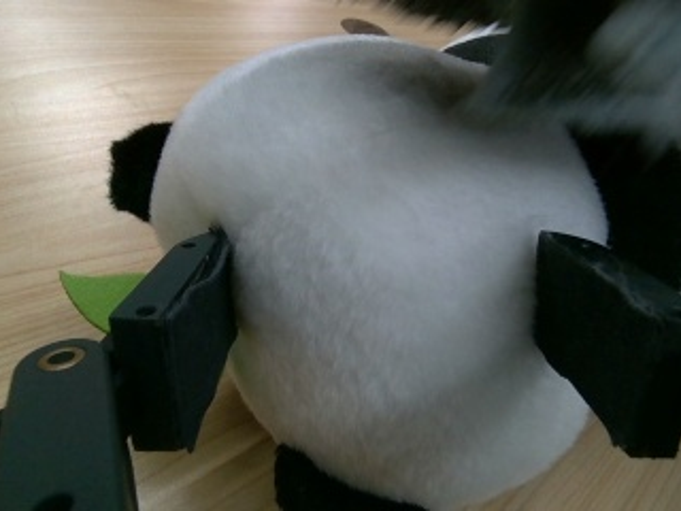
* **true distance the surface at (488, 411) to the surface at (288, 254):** 5.7 centimeters
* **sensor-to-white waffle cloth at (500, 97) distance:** not visible
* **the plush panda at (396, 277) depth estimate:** 9.7 centimeters
